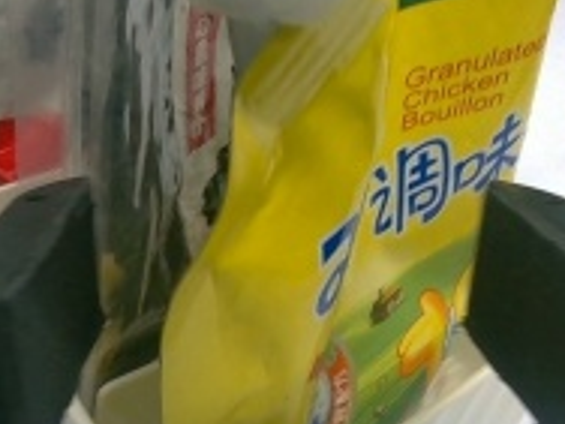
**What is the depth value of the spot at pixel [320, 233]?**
Approximately 3.5 inches.

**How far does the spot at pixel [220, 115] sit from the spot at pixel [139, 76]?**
Approximately 1.2 inches.

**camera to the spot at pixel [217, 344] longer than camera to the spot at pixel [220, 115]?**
No.

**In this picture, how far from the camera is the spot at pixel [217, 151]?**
Approximately 6.3 inches.

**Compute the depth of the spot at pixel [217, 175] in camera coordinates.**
Approximately 6.5 inches.

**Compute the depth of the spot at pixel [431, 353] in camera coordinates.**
Approximately 6.7 inches.

